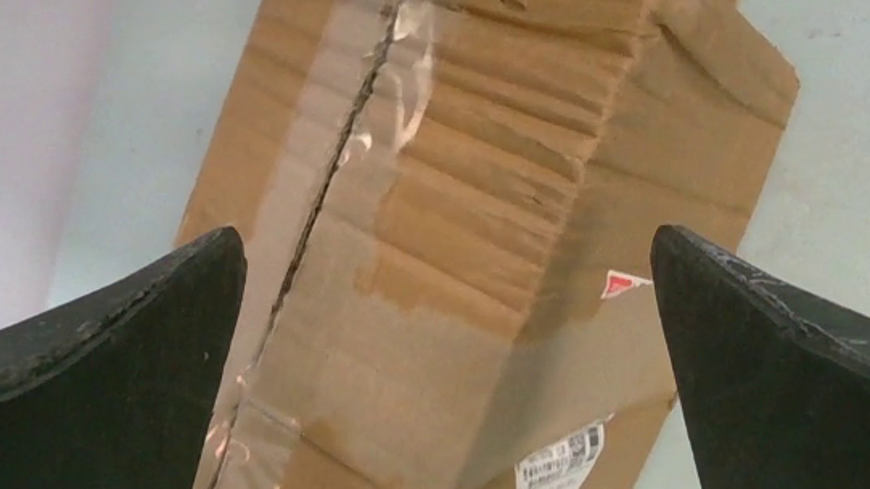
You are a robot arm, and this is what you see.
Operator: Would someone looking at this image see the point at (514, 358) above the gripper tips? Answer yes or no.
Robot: No
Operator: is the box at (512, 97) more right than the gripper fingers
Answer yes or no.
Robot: Yes
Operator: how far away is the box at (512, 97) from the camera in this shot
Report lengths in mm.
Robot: 176
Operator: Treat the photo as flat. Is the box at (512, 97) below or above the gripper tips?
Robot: Above
